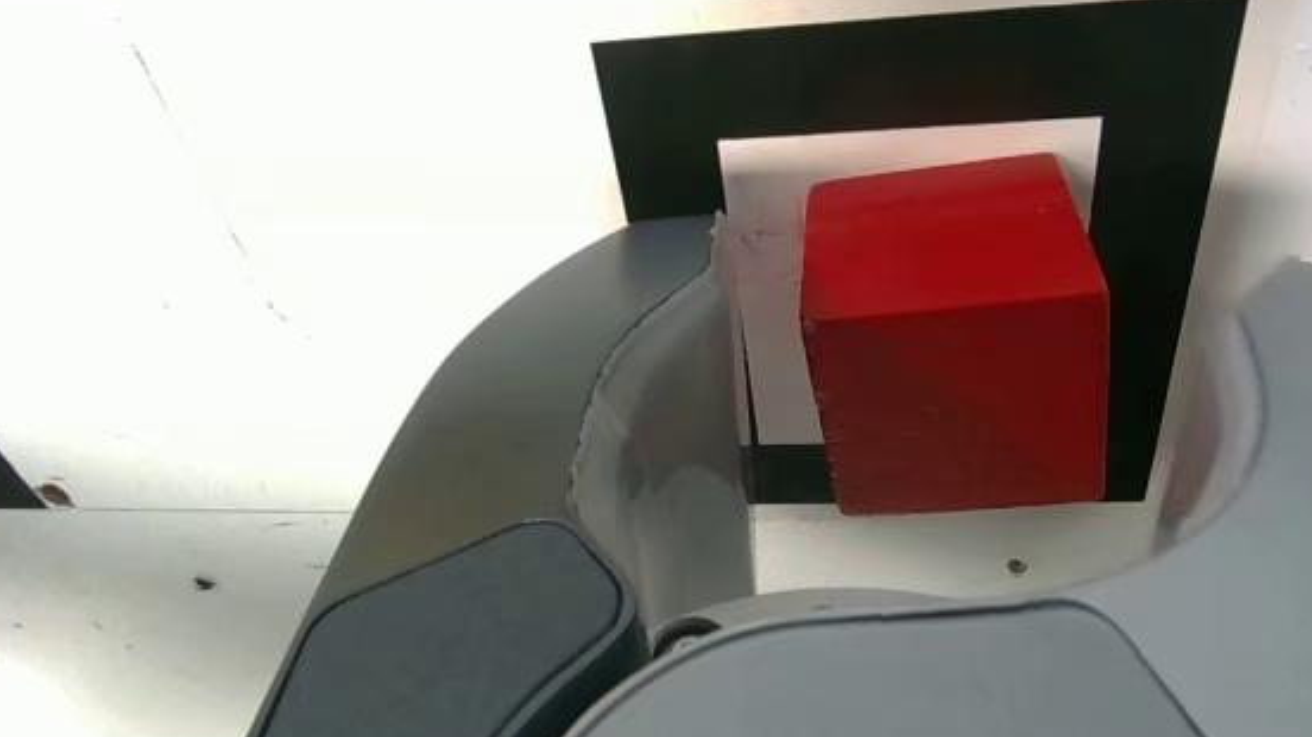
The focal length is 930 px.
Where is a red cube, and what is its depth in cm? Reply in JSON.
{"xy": [954, 310], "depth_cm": 12.4}
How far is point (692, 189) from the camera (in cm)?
16.1
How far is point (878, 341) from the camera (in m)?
0.128
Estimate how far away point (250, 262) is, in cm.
18.1
